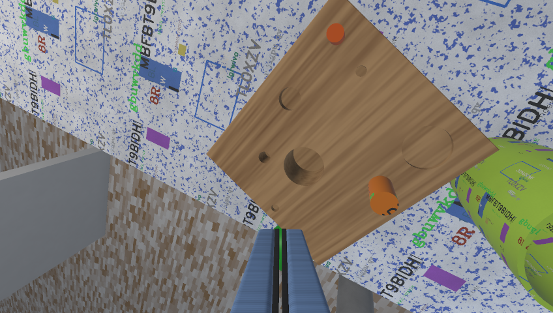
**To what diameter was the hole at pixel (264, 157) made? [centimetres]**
1

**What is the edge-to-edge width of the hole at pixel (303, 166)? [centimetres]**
3

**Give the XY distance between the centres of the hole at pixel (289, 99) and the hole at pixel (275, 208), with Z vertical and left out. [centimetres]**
10

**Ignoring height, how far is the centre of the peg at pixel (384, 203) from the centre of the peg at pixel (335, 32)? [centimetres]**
11

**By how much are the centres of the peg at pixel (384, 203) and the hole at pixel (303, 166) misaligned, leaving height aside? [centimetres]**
6

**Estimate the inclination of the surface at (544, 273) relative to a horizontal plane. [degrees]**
89

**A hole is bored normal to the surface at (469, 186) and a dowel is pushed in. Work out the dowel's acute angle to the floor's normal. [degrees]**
88

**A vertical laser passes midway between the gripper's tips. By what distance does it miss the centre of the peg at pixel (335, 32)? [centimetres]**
9

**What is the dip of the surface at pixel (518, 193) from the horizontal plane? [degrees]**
89

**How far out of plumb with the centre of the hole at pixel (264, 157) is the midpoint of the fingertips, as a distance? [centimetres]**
4

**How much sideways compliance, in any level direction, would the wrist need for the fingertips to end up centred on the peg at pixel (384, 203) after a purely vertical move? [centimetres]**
5

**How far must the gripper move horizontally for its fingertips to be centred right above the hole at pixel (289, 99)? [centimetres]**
5

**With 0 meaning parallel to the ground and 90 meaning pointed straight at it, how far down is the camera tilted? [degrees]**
65

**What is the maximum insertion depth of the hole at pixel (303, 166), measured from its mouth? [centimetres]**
3

